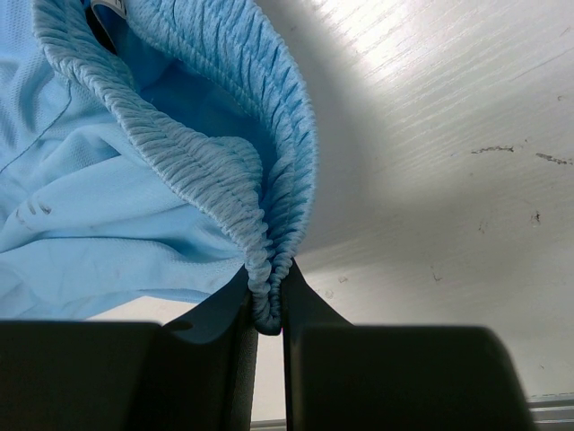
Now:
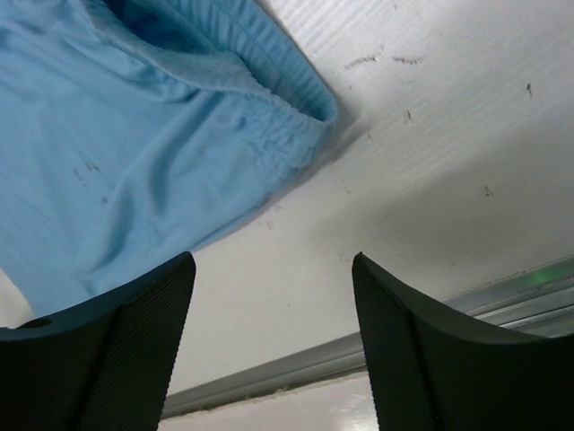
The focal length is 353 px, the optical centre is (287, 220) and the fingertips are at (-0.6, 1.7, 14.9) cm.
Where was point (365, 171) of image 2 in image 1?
[464, 262]
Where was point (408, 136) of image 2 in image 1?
[528, 237]
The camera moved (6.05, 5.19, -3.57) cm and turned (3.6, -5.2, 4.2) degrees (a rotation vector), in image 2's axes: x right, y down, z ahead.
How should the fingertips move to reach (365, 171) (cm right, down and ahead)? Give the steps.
In image 1: (464, 262)
Lens distortion: small
Without the rotation = (464, 262) rotated by (-3.6, 5.2, -4.2) degrees = (512, 272)
Shift in x = 512 − 365 = 147 px
Pixels from centre = 512 − 287 = 225 px
Depth = (focal length × move right − pixels from centre × move ahead) ÷ shift = (353 × 6.05 − 225 × (-3.57)) ÷ 147 = (2135.65 − (-803.25)) ÷ 147 = 2938.9 ÷ 147 = 20.0 cm
Right of the camera = (x − centre x) × depth ÷ focal length = (365 − 287) × 20.0 ÷ 353 = 4.4 cm
Down from the camera = (y − centre y) × depth ÷ focal length = (171 − 220) × 20.0 ÷ 353 = -2.8 cm
From the fingertips = (right, down, depth) − fingertips = (4.4, -2.8, 20.0) − (-0.6, 1.7, 14.9) = (5.0, -4.5, 5.1) cm
Between the fingers? no
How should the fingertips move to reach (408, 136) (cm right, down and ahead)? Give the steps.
In image 1: (528, 237)
Lens distortion: small
Without the rotation = (528, 237) rotated by (-3.6, 5.2, -4.2) degrees = (581, 241)
Shift in x = 581 − 408 = 173 px
Pixels from centre = 581 − 287 = 294 px
Depth = (focal length × move right − pixels from centre × move ahead) ÷ shift = (353 × 6.05 − 294 × (-3.57)) ÷ 173 = (2135.65 − (-1049.58)) ÷ 173 = 3185.23 ÷ 173 = 18.4 cm
Right of the camera ≈ 6.4 cm
Down from the camera ≈ -4.5 cm
From the fingertips = (right, down, depth) − fingertips = (6.4, -4.5, 18.4) − (-0.6, 1.7, 14.9) = (7.0, -6.2, 3.5) cm
Between the fingers? no
